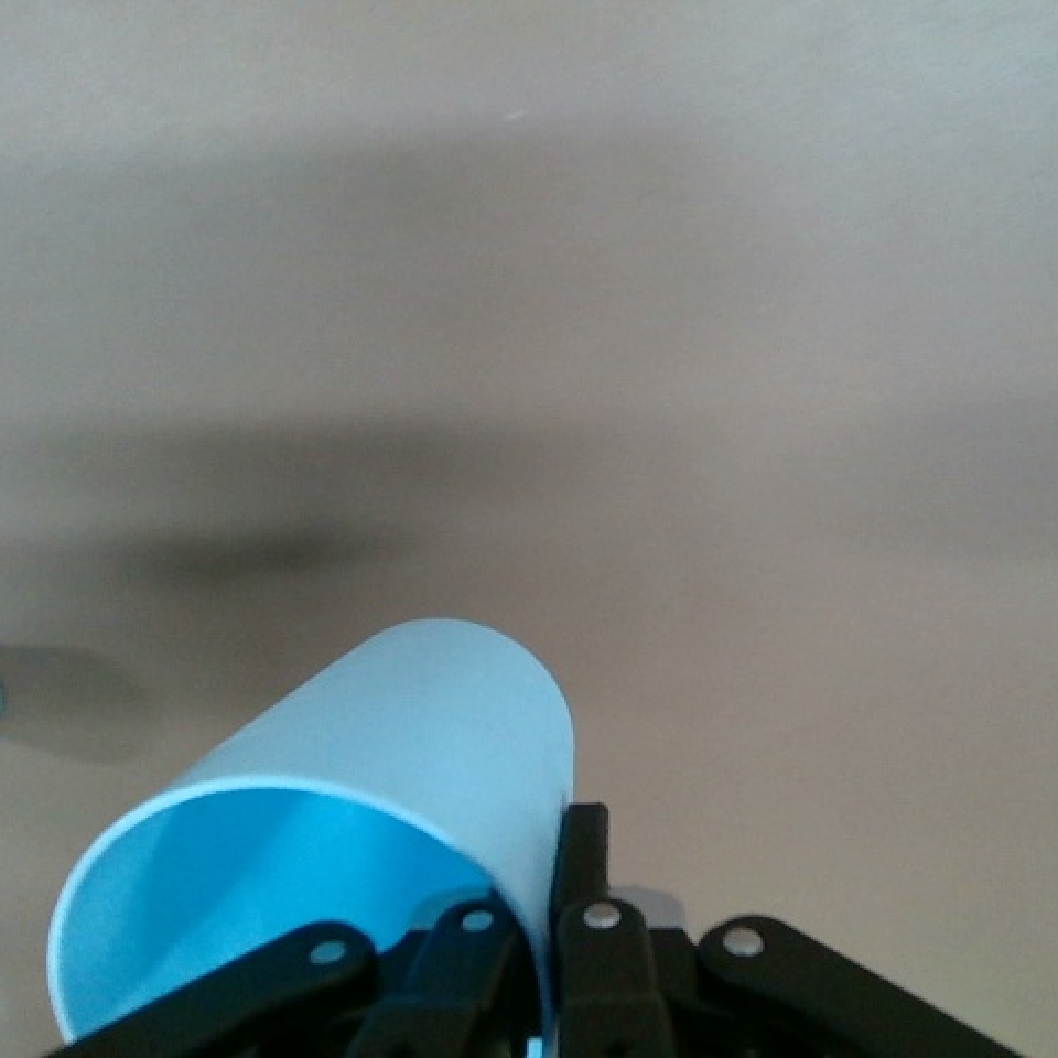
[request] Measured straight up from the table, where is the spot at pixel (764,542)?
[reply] Roughly 0 centimeters.
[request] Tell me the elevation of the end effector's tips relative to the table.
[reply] Roughly 23 centimeters.
